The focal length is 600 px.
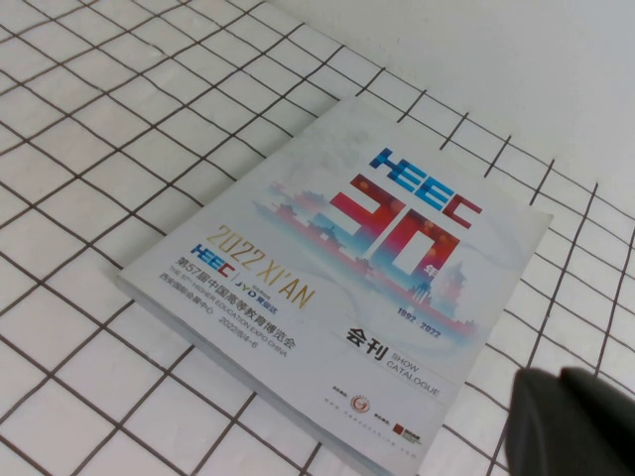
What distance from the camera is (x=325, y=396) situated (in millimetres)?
369

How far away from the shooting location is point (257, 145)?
50.6cm

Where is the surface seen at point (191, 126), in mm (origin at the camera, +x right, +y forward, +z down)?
(-102, 498, -103)

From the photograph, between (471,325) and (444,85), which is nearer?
(471,325)

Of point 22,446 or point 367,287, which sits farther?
point 367,287

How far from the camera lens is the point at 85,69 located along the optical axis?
50.4 centimetres

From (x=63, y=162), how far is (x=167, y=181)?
0.241ft

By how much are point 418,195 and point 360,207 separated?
0.196 feet

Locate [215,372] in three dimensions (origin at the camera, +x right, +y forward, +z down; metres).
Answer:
(-0.062, 0.373, 0.075)

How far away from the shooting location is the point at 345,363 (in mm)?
388

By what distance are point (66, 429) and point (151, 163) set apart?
0.21 meters

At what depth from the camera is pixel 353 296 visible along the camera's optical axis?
0.42 meters

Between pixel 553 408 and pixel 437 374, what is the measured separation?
0.31 meters

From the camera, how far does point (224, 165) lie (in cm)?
48.2

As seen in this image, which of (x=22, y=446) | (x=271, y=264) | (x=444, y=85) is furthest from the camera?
(x=444, y=85)

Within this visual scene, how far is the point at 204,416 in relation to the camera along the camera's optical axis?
13.94 inches

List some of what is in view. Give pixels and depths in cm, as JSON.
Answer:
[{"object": "checked cloth", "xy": [79, 149], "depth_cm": 44.9}, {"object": "closed book", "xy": [337, 288], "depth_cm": 42.4}, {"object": "checked tabletop", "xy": [79, 327], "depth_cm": 36.5}]

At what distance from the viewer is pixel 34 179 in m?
0.42
